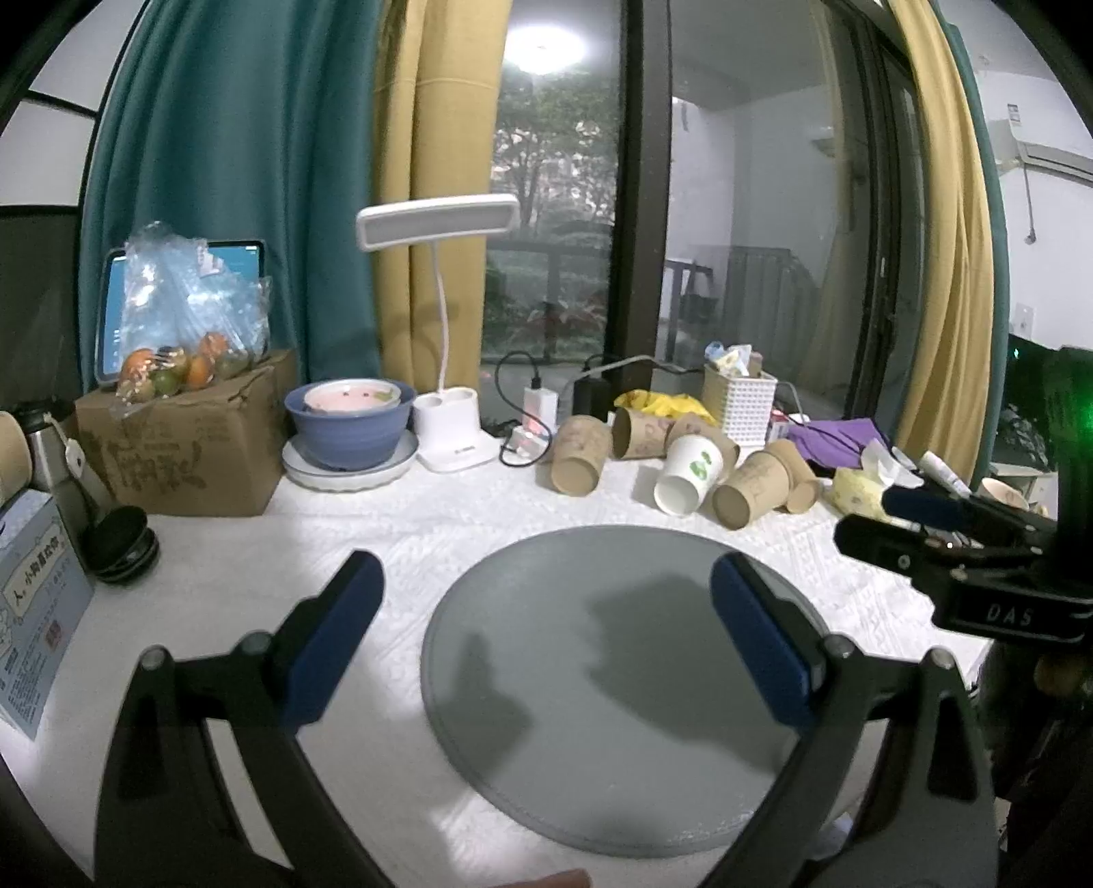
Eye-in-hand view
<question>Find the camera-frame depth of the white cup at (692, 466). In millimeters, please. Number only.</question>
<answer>430</answer>
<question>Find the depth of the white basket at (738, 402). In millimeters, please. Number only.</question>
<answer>598</answer>
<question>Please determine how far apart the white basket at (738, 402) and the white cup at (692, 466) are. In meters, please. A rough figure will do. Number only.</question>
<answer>0.24</answer>
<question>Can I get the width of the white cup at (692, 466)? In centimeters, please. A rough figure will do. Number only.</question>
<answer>6</answer>
